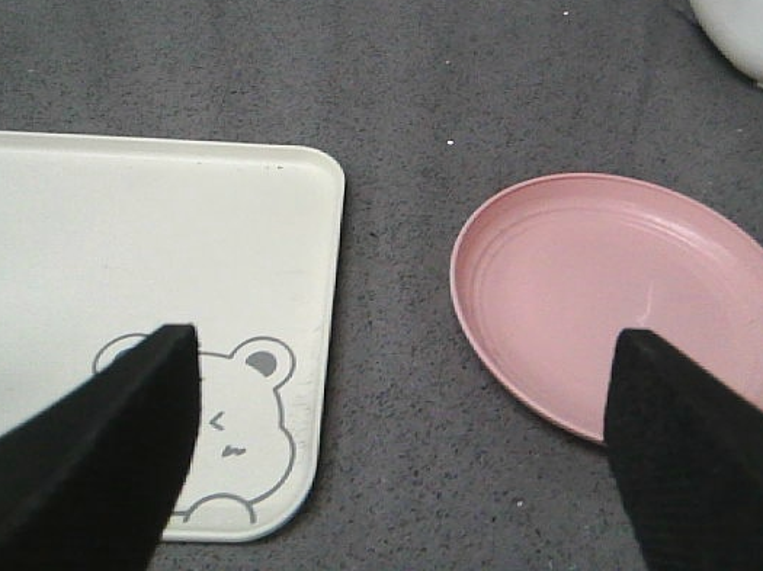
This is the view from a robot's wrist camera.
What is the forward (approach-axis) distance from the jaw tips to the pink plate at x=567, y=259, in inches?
~12in.
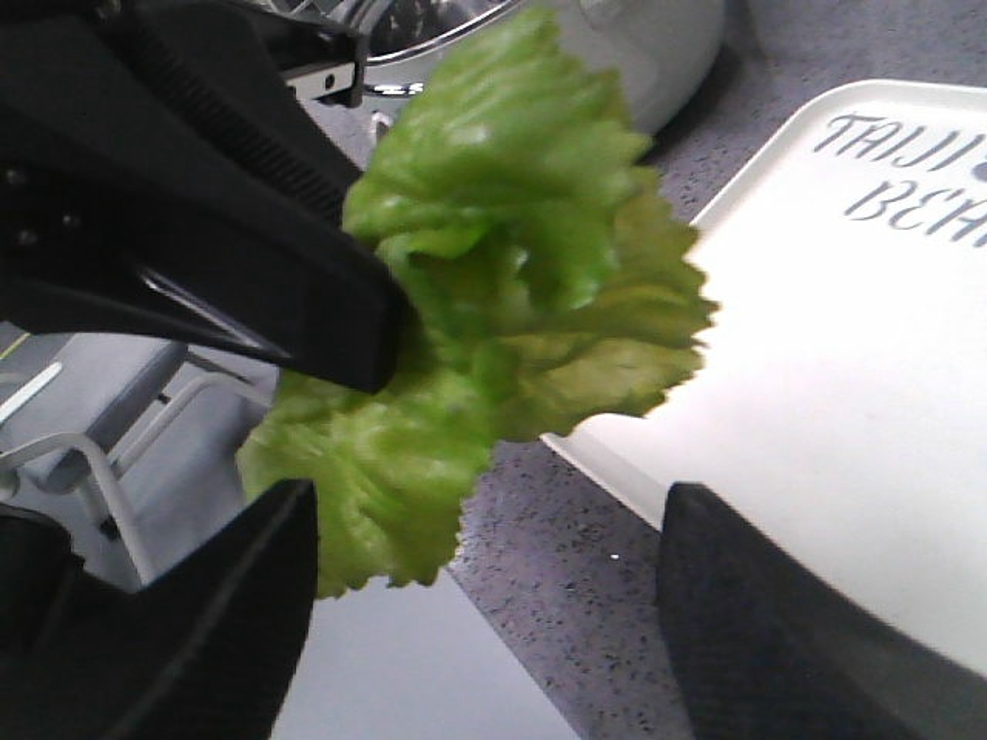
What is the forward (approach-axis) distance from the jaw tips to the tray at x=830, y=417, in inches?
~7in.
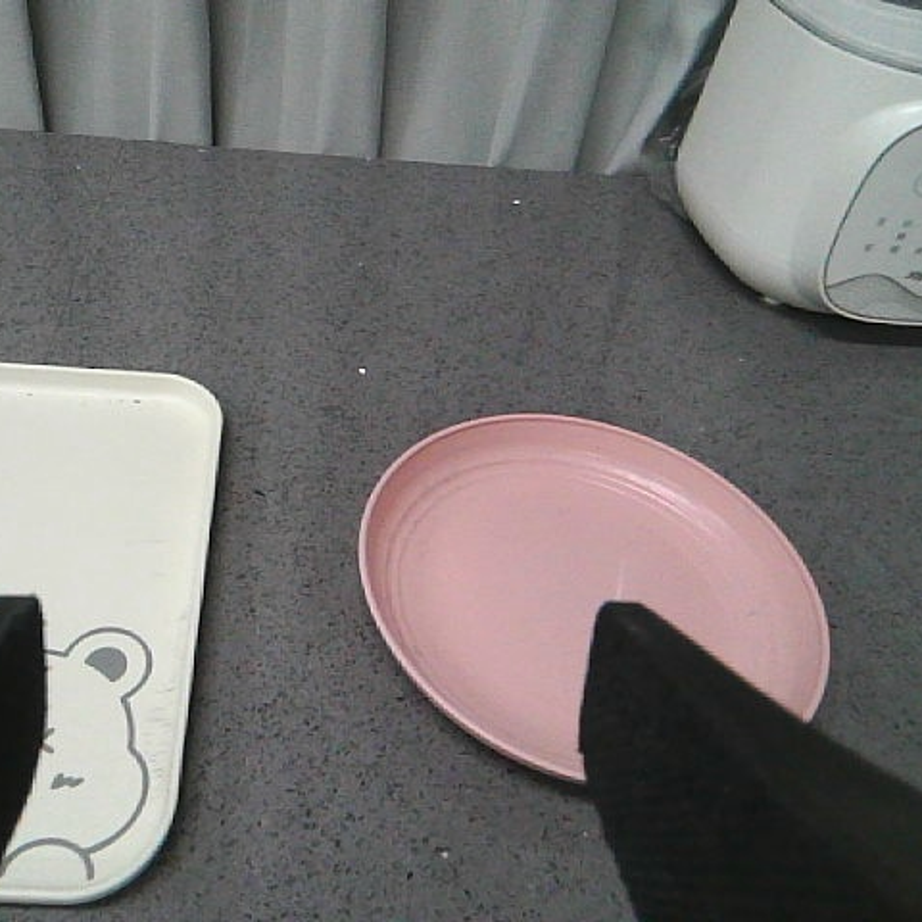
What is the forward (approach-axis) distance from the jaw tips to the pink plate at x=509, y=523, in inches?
~12in.
